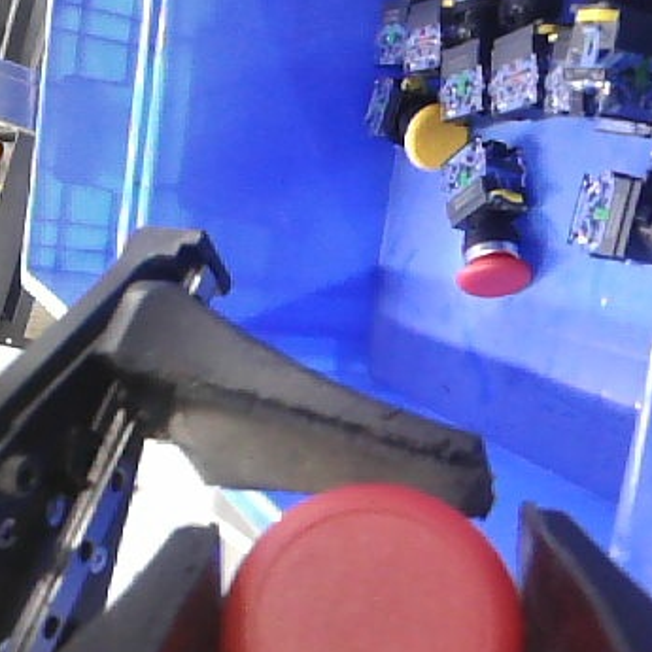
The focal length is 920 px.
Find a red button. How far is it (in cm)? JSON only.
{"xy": [499, 274], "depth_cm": 45.3}
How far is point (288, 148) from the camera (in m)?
0.58
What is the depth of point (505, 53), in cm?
45.8
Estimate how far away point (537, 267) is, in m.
0.46
